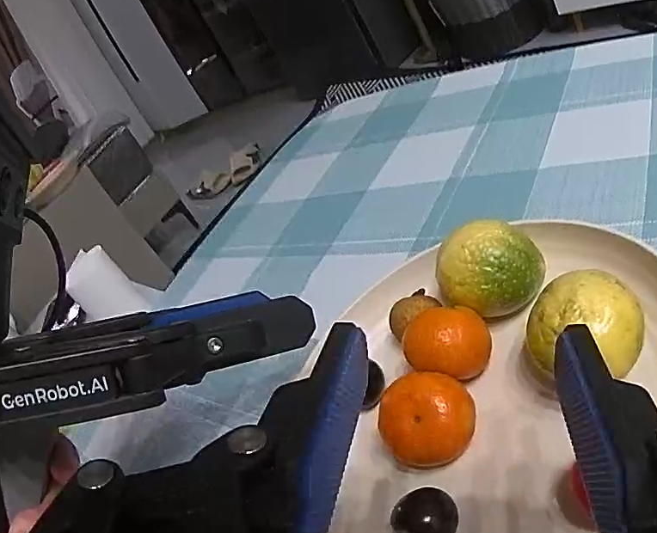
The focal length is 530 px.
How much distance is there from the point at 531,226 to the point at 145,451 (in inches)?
11.88

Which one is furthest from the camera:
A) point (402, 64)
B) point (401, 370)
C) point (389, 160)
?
point (402, 64)

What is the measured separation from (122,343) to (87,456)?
1.047 ft

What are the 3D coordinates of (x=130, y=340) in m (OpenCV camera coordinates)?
(-0.058, 0.022, 0.145)

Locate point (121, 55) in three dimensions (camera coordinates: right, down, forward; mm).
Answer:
(-1374, -1255, 2980)

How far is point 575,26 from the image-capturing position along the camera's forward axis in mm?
1458

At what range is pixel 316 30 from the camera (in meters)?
1.974

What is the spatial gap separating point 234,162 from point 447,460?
191.8 cm

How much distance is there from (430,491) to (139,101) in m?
3.537

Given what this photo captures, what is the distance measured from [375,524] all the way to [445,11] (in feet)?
5.802

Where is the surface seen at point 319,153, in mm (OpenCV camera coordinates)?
(-11, -119, 555)

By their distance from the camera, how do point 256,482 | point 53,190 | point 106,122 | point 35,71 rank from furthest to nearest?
point 35,71 > point 106,122 > point 53,190 > point 256,482

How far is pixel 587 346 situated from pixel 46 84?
424.6 centimetres

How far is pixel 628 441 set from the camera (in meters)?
0.073

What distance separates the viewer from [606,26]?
1381mm

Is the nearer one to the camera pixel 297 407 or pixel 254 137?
pixel 297 407

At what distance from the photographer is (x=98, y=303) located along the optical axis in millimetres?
621

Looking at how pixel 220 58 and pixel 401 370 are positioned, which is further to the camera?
pixel 220 58

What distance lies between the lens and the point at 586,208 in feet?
0.930

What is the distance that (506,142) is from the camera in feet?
1.252

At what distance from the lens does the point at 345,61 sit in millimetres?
2022

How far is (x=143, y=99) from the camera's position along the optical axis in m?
3.224

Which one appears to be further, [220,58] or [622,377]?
[220,58]
